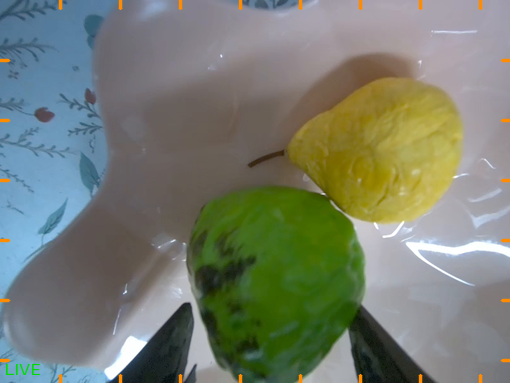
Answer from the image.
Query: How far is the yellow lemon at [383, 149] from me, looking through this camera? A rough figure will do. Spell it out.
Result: eight centimetres
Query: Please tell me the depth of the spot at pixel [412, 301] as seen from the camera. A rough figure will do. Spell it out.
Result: thirteen centimetres
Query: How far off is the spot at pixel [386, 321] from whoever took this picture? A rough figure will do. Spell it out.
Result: fourteen centimetres
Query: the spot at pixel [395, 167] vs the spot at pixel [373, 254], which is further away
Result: the spot at pixel [373, 254]
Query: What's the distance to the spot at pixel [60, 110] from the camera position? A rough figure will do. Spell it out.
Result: thirteen centimetres
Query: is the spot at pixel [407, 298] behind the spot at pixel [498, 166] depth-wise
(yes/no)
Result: yes
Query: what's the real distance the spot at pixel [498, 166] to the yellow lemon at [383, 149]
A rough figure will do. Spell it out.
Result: eight centimetres
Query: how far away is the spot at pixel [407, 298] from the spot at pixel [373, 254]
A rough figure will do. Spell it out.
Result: four centimetres
